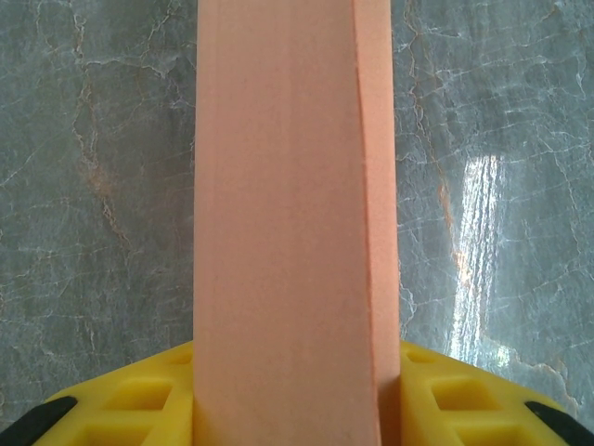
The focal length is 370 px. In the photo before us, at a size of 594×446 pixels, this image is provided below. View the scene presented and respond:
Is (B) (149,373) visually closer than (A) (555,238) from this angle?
Yes

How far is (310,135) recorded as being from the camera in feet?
0.207

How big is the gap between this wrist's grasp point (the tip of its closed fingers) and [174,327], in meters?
0.093

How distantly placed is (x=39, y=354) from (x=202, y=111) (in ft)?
0.515

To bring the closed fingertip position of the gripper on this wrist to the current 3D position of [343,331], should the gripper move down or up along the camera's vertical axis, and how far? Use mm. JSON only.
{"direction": "up", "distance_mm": 17}

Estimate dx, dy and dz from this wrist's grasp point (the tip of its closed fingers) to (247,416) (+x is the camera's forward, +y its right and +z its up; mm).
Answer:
(-34, -9, 3)

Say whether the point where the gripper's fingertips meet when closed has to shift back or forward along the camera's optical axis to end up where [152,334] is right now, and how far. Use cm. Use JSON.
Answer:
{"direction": "forward", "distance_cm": 7.2}

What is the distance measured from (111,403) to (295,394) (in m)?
0.032

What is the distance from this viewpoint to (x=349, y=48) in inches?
2.61

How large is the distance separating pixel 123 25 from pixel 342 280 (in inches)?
7.53

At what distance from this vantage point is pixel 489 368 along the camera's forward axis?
171 mm

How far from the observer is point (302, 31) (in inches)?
2.57

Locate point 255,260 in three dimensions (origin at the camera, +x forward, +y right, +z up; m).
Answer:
(0.062, -0.006, -0.006)

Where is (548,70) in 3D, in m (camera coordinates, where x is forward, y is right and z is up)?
(0.193, 0.137, 0.082)

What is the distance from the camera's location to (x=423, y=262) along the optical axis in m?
0.176

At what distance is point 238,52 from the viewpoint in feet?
0.220

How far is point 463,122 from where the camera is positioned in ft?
0.612

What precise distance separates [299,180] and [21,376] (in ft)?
0.571

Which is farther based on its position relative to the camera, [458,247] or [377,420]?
[458,247]

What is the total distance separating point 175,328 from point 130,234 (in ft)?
0.160

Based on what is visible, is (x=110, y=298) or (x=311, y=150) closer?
(x=311, y=150)

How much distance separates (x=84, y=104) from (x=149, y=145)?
0.039 m

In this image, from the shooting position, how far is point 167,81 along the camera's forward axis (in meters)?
0.182

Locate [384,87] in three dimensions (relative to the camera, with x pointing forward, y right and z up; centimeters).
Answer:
(6.9, 1.7, 2.6)

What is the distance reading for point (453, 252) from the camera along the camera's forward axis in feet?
0.582
